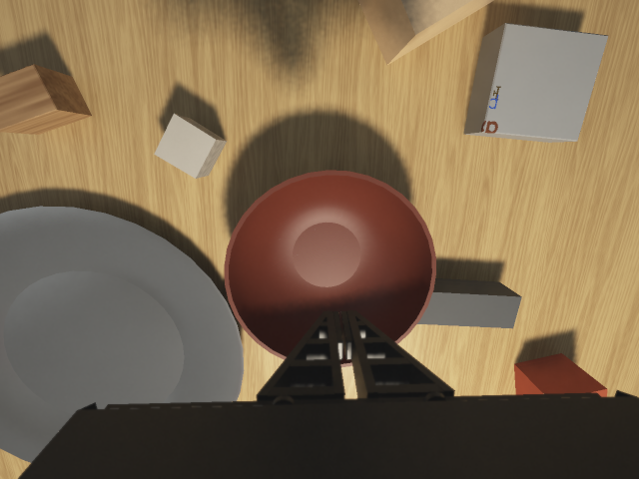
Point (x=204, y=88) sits 23 centimeters from the camera.
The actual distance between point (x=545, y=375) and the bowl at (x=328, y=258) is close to 23 centimeters.
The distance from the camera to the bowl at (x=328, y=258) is 26 centimeters.
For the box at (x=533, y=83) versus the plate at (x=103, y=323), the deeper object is the plate.
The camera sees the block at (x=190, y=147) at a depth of 21 centimeters.
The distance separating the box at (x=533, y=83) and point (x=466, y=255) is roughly 14 centimeters.
